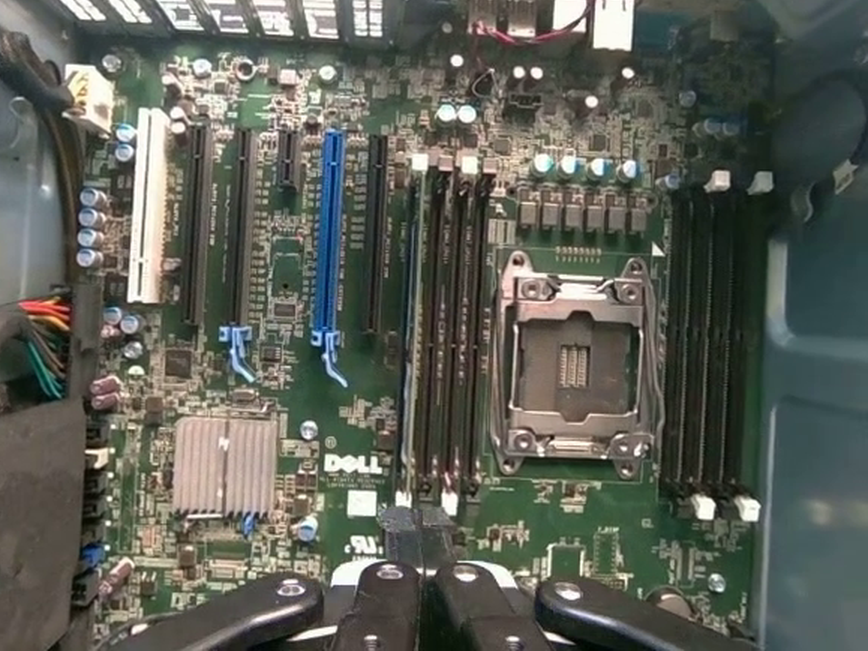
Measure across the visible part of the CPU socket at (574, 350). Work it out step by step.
Real span ≈ 8.4 cm
Opposite edges: (570, 457), (577, 276)
Span in the image = √((577 − 570)² + (457 − 276)²) = 181 px
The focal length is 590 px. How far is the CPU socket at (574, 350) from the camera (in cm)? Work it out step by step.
Depth = focal length × real span ÷ span in the image = 590 × 8.4 ÷ 181 = 27.4 cm
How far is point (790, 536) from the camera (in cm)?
25.7
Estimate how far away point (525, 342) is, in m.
0.273
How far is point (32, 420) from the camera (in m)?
0.209
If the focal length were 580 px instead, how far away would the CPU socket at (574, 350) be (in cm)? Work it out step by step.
Depth = focal length × real span ÷ span in the image = 580 × 8.4 ÷ 181 = 26.9 cm
